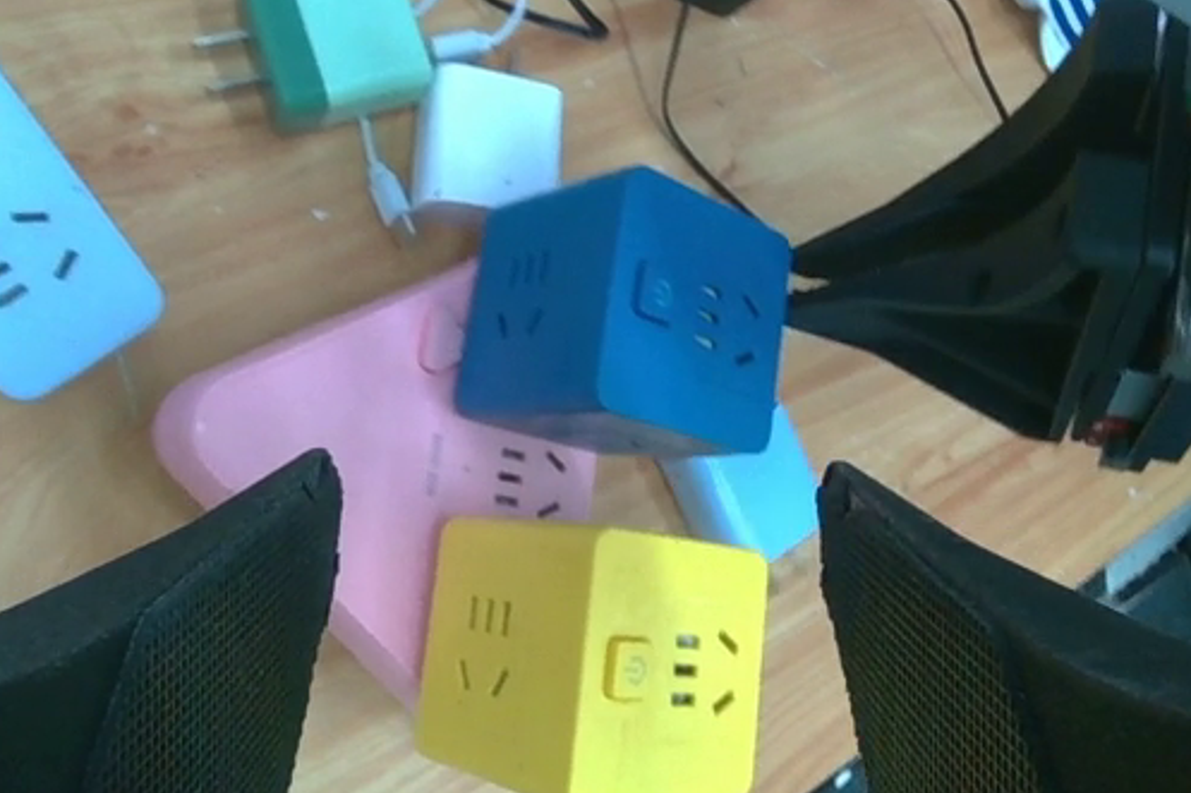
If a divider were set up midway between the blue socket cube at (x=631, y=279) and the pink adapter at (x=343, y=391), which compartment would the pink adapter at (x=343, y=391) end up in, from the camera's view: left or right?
left
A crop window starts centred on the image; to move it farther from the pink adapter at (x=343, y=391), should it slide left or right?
right
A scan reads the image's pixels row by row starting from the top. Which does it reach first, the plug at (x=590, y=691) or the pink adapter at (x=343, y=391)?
the pink adapter
